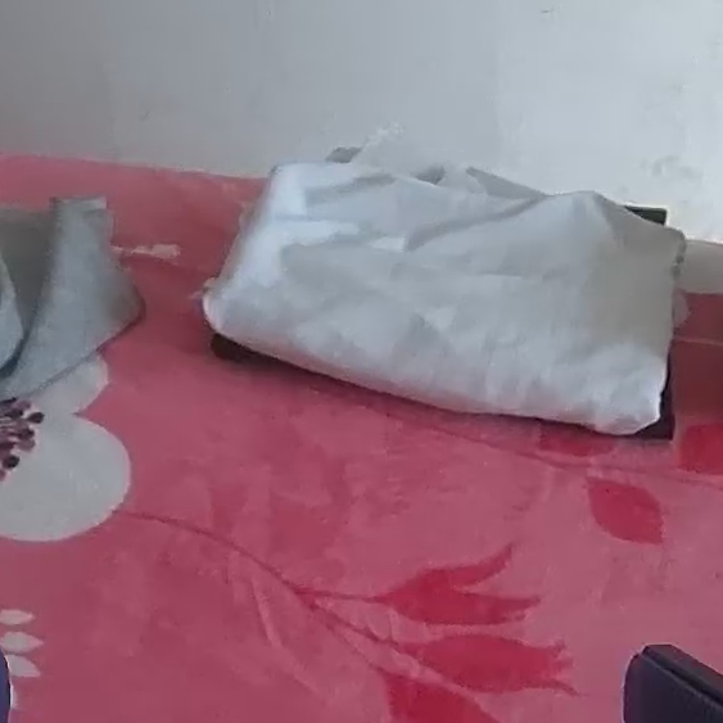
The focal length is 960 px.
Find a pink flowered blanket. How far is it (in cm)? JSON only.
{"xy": [315, 636], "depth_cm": 46.6}
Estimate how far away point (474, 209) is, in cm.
67.7
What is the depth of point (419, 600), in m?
0.483
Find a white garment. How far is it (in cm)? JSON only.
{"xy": [451, 288], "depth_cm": 61.9}
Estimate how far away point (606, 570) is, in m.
0.498
